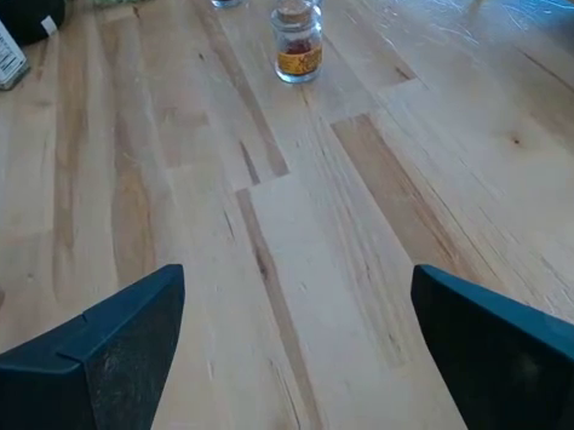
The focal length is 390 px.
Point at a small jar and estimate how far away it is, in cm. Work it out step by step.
Position in the image: (297, 23)
Edges: (275, 38), (321, 38)
Apparent size = 321 - 275 = 46 px
True size ≈ 3.7 cm
Depth = focal length · true size / apparent size = 390 · 3.7 / 46 = 31.4 cm
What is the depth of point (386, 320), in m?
0.217
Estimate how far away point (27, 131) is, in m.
0.357
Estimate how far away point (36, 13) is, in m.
0.419
